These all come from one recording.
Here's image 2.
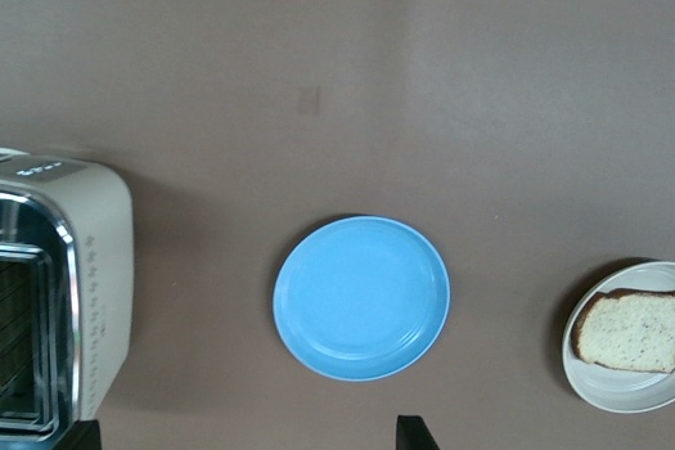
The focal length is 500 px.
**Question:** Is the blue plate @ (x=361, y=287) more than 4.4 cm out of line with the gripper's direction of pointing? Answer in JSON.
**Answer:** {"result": true}

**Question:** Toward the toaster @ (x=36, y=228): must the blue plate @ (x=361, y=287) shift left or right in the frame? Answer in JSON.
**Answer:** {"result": "left"}

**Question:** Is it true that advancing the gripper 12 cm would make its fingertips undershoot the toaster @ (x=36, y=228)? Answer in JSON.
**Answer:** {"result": true}

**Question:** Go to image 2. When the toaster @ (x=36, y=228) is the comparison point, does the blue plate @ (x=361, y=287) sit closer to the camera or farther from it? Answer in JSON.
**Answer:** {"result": "farther"}

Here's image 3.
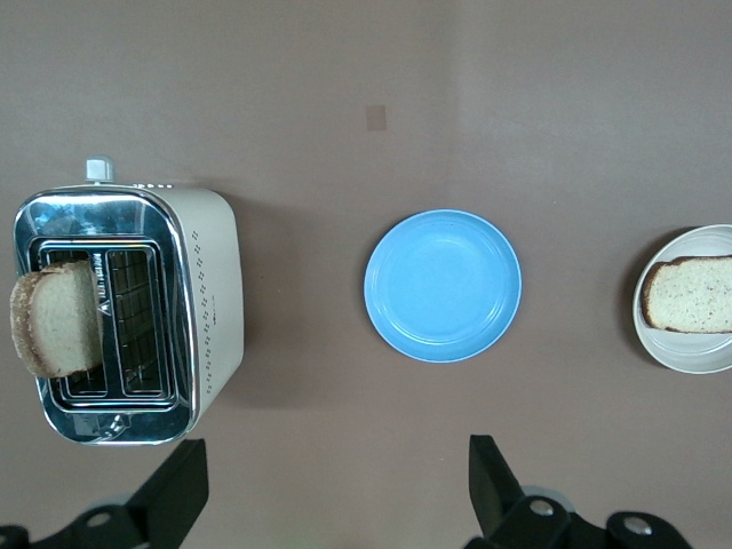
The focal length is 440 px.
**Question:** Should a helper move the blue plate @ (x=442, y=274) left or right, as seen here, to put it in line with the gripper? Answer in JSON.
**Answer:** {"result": "left"}

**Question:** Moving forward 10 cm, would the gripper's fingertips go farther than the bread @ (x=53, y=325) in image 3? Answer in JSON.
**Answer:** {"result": false}

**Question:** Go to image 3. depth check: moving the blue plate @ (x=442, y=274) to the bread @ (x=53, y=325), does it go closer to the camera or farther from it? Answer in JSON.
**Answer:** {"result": "closer"}

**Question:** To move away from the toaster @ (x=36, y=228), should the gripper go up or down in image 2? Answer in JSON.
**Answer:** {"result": "down"}

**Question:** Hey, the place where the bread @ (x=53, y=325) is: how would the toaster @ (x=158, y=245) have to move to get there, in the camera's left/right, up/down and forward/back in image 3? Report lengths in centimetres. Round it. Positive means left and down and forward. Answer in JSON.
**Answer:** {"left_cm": 8, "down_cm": 7, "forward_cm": -1}

